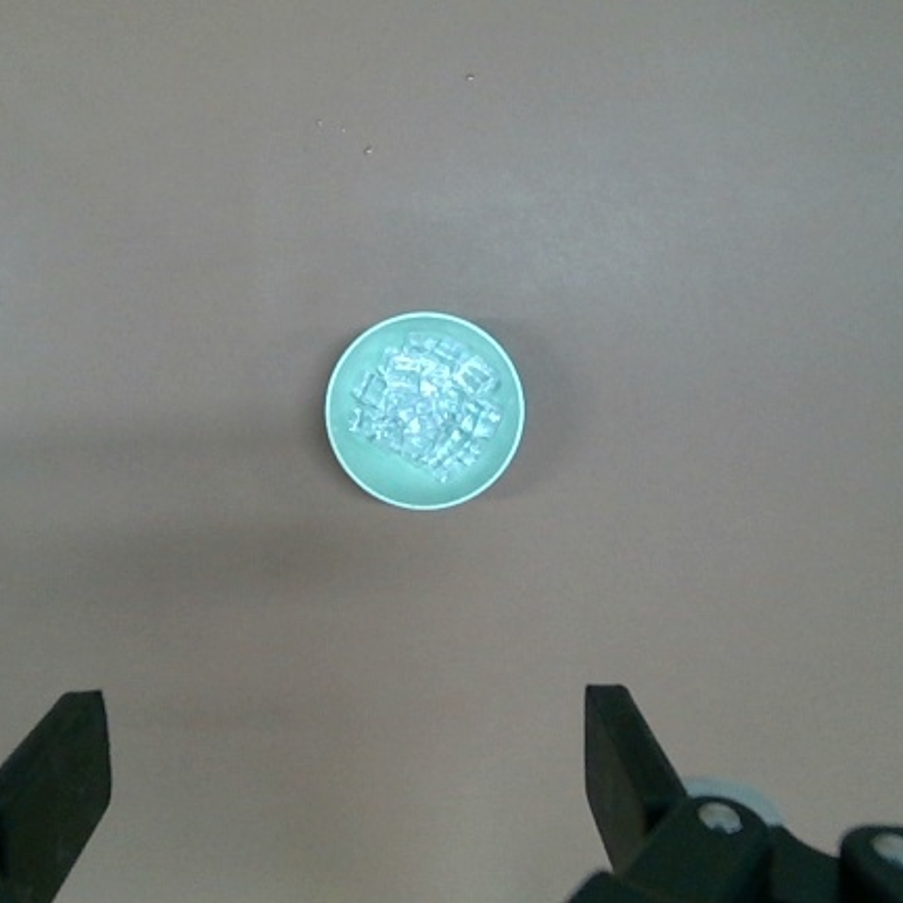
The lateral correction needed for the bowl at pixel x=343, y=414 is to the left.
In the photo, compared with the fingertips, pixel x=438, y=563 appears higher.
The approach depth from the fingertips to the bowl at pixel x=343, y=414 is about 16.2 inches.
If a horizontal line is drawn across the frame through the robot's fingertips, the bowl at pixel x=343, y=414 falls above it.
